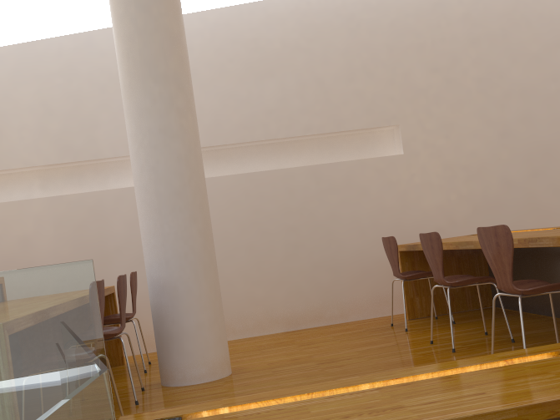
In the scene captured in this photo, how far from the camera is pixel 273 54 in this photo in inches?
252

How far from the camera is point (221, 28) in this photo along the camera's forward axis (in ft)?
20.9

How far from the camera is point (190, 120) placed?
4477 mm

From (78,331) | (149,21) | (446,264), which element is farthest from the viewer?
(446,264)

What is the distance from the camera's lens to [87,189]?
6386 millimetres

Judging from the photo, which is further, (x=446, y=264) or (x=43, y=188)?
(x=43, y=188)

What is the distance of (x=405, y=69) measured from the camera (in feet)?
21.4

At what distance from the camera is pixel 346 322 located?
630 cm

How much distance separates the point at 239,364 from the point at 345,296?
5.75 ft

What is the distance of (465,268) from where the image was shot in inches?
233

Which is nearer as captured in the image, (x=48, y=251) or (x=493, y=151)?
(x=48, y=251)

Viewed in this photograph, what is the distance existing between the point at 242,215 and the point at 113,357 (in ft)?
5.17

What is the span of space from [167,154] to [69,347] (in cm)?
201

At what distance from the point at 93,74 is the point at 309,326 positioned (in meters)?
2.76

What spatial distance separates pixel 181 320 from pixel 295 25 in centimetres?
316

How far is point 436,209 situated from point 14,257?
3566 millimetres

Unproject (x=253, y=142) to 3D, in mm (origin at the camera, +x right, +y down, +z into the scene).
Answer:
(-226, -577, 6396)

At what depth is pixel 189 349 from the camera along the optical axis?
4303mm

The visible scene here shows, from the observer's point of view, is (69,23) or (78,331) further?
(69,23)

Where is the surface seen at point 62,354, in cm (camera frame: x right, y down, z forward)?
(-73, 49, 251)

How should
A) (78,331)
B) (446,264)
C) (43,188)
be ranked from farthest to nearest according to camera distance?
(43,188) → (446,264) → (78,331)

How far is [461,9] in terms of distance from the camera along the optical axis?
21.7 feet

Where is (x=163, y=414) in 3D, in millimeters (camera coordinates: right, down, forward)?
(-387, 678, 2449)
